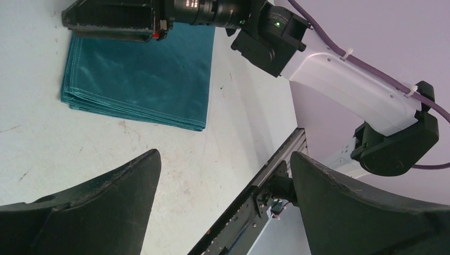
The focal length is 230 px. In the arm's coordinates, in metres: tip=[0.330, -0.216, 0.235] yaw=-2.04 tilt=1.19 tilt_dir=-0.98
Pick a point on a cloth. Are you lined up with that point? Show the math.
Cloth: at (131, 81)
Going straight down, the gripper lands at: (88, 150)
Gap right in the picture ≈ 0.054 m
Gap up in the picture ≈ 0.100 m
Picture right, in the arm's axes = (cos(yaw), sin(yaw)) = (cos(-2.04), sin(-2.04)) = (-0.452, -0.892)
Picture up, in the arm's axes = (-sin(yaw), cos(yaw)) = (0.892, -0.452)
Move = gap right × picture right + gap up × picture up = 0.054 × (-0.452, -0.892) + 0.100 × (0.892, -0.452) = (0.065, -0.093) m
New position = tip + move = (0.330, -0.216) + (0.065, -0.093) = (0.395, -0.309) m
Length of the move = √(0.065² + (-0.093)²) = 0.113 m
Lined up (within 0.02 m)? 0.113 ≥ 0.02, so no
